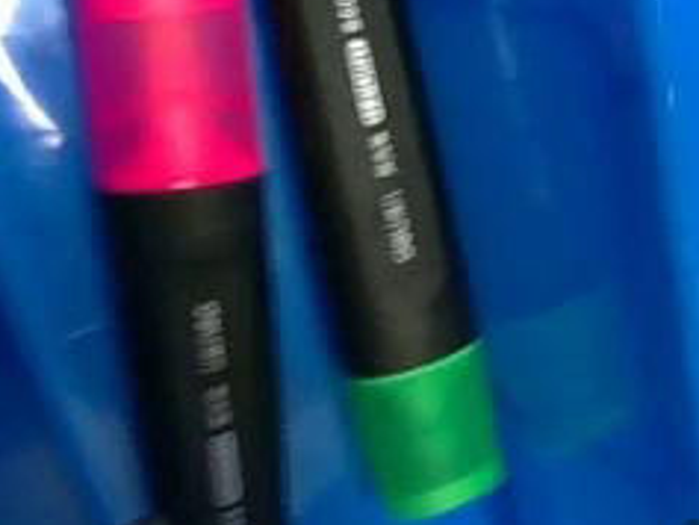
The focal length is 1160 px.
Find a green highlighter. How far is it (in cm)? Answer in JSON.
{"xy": [367, 143], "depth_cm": 19.9}
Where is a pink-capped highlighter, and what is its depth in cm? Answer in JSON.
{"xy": [163, 39], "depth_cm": 17.7}
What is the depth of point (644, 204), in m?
0.158
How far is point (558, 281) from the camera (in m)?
0.188
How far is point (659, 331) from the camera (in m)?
0.168
